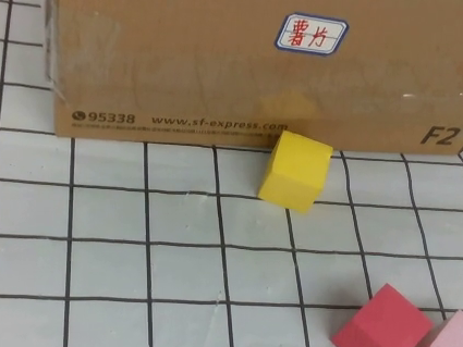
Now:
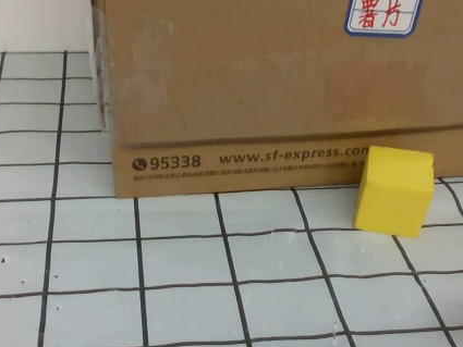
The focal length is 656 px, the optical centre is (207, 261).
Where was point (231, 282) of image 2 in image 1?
[145, 241]
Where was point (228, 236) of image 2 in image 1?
[149, 192]
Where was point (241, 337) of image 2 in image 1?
[144, 297]
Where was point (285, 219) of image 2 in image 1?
[201, 180]
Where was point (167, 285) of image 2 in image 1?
[91, 238]
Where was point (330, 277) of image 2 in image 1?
[226, 247]
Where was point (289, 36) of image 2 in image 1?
[225, 44]
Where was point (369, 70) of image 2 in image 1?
[292, 75]
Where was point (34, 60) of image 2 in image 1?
out of view
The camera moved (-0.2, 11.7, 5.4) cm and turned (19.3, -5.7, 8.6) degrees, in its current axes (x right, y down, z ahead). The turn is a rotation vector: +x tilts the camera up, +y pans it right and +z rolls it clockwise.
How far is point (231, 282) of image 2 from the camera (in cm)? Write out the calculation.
In image 1: (145, 241)
Lens distortion: small
Corrected for the turn = (145, 241) rotated by (-19.3, 5.7, -8.6) degrees = (224, 473)
Shift in y = 473 − 282 = 191 px
Pixels from centre = 473 − 261 = 212 px
Depth = (focal length × move down − pixels from centre × move ahead) ÷ shift = (656 × 11.7 − 212 × 5.4) ÷ 191 = (7675.2 − 1144.8) ÷ 191 = 6530.4 ÷ 191 = 34.2 cm
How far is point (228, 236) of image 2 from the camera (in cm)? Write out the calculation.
In image 1: (149, 192)
Lens distortion: small
Corrected for the turn = (149, 192) rotated by (-19.3, 5.7, -8.6) degrees = (221, 420)
Shift in y = 420 − 236 = 184 px
Pixels from centre = 420 − 261 = 159 px
Depth = (focal length × move down − pixels from centre × move ahead) ÷ shift = (656 × 11.7 − 159 × 5.4) ÷ 184 = (7675.2 − 858.6) ÷ 184 = 6816.6 ÷ 184 = 37.0 cm
